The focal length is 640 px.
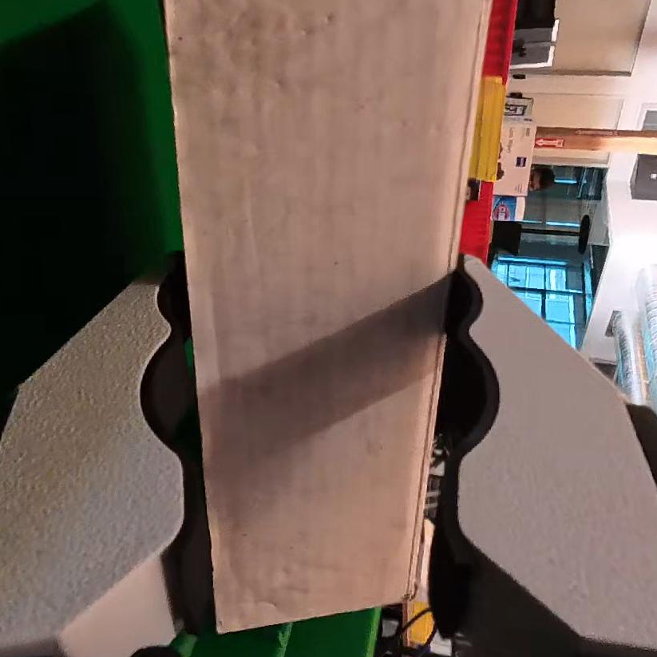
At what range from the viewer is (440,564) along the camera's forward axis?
7.7cm

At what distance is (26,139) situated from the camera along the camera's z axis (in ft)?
0.545

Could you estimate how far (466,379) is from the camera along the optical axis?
4.08 inches

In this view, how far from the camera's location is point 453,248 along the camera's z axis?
124 millimetres

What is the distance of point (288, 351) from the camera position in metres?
0.128

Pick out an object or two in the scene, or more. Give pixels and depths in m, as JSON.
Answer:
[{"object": "white mailer box", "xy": [321, 278], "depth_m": 0.122}]

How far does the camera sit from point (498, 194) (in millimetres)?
2213
